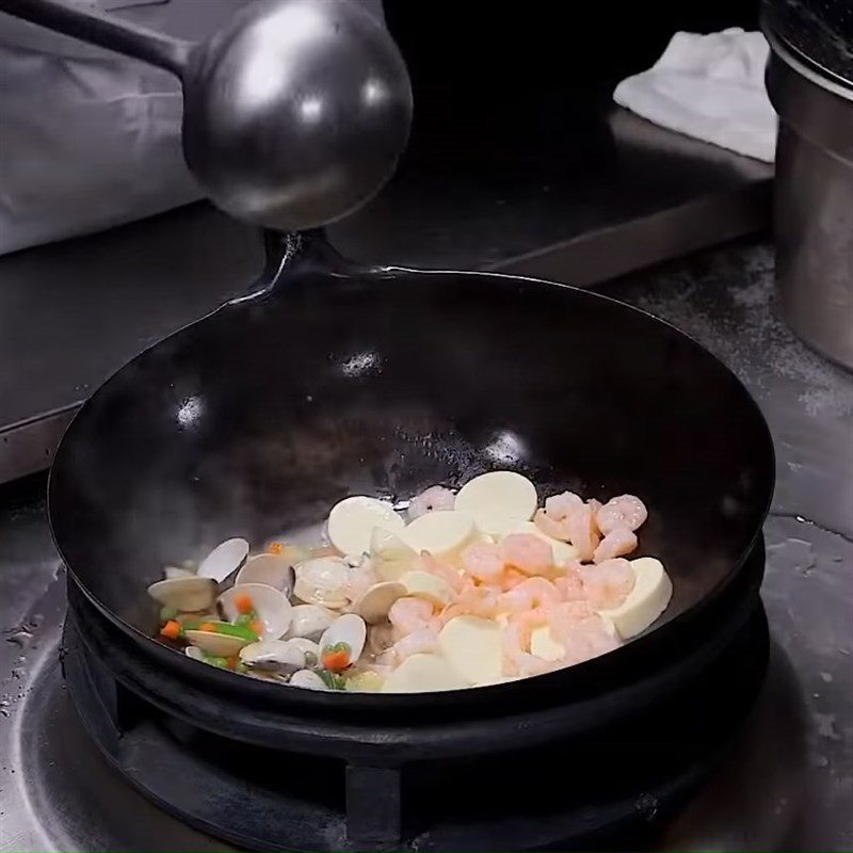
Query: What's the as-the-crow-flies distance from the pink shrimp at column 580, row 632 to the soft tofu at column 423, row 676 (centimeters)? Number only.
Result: 8
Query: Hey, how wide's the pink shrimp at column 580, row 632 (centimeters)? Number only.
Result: 3
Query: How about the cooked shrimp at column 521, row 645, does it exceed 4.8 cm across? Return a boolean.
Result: false
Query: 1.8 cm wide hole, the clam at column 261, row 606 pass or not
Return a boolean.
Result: false
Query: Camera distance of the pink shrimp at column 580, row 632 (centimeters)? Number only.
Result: 95
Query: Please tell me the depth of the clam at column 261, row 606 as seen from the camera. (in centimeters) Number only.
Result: 100
